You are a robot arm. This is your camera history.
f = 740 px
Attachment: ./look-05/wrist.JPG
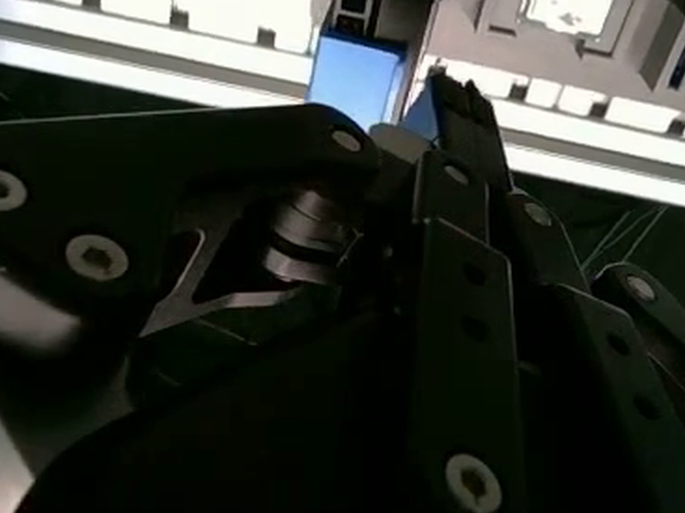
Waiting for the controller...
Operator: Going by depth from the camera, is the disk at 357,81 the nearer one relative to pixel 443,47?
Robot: Yes
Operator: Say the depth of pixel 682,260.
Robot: 56.2 inches
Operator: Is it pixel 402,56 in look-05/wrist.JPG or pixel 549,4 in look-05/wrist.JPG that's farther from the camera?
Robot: Pixel 549,4 in look-05/wrist.JPG
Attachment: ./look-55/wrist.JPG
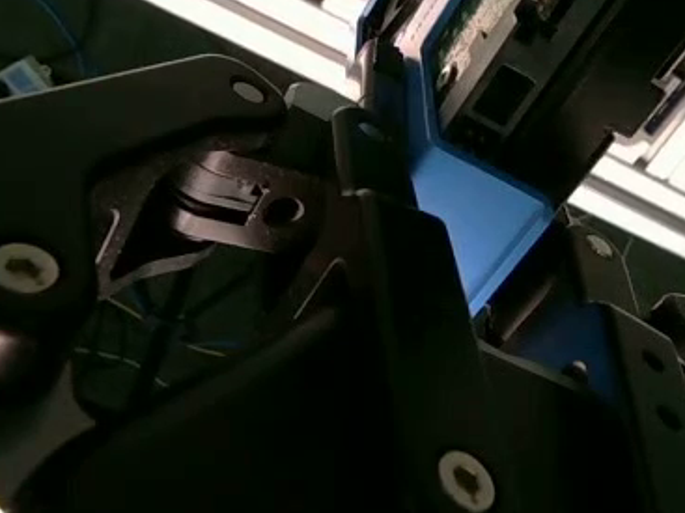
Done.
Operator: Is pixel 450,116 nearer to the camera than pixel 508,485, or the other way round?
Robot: Pixel 508,485
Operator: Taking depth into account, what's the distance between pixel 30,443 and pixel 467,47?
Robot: 3.8 inches
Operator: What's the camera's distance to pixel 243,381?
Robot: 3.0 inches
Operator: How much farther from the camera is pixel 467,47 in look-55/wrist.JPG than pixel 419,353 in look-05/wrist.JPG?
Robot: 2.0 inches
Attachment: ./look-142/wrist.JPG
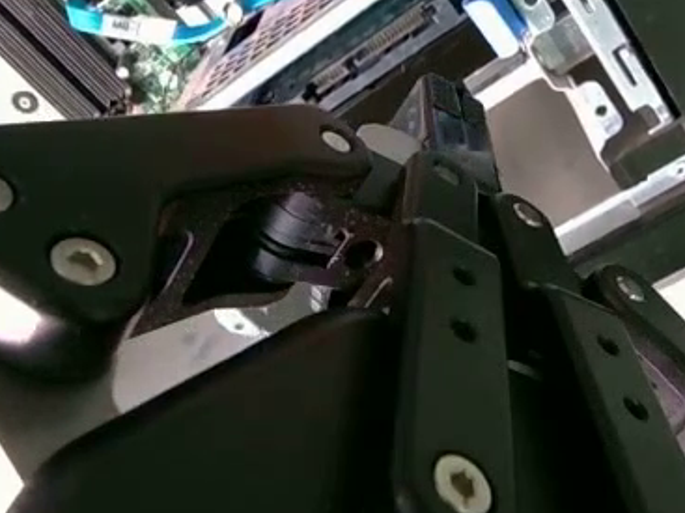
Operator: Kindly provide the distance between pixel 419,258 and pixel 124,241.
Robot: 1.4 inches
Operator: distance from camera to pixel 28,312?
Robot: 2.7 inches
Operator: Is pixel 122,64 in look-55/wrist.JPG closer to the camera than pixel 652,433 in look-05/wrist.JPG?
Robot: No
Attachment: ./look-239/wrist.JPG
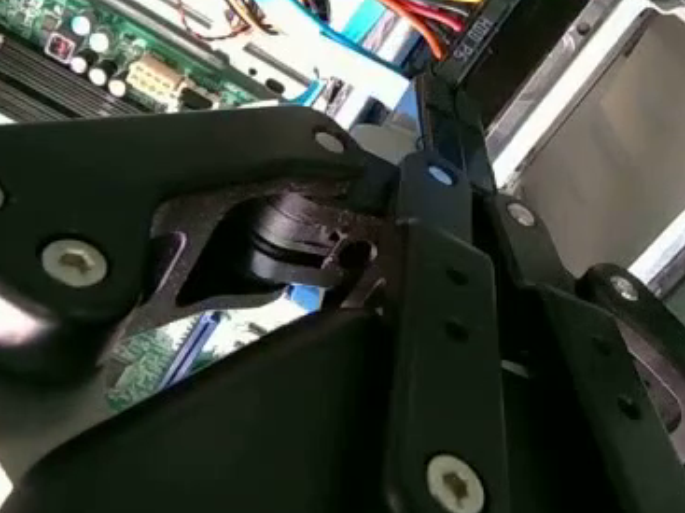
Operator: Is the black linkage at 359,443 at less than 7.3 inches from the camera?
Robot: Yes
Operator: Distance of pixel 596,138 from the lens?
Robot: 11.2 inches
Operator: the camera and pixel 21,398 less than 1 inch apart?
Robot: No
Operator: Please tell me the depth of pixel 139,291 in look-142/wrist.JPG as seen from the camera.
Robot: 3.0 inches
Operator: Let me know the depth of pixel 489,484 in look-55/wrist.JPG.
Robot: 2.7 inches
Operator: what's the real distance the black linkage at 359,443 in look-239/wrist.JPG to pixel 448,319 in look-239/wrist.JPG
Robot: 0.7 inches
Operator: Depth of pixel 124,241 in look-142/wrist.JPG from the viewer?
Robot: 3.1 inches
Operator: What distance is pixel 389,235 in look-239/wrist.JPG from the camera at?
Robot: 4.2 inches
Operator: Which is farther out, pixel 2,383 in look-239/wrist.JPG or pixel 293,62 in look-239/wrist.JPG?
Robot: Pixel 293,62 in look-239/wrist.JPG
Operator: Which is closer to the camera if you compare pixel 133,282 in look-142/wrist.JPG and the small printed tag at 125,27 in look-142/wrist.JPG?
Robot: Pixel 133,282 in look-142/wrist.JPG
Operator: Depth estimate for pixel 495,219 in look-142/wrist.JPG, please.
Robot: 4.8 inches
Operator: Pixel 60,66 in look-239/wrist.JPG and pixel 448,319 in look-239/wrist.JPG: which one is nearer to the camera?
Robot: Pixel 448,319 in look-239/wrist.JPG
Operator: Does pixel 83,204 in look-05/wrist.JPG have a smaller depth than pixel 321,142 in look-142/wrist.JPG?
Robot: Yes
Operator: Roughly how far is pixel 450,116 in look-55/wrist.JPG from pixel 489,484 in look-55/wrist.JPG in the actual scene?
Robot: 2.8 inches
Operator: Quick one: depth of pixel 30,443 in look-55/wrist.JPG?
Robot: 2.7 inches
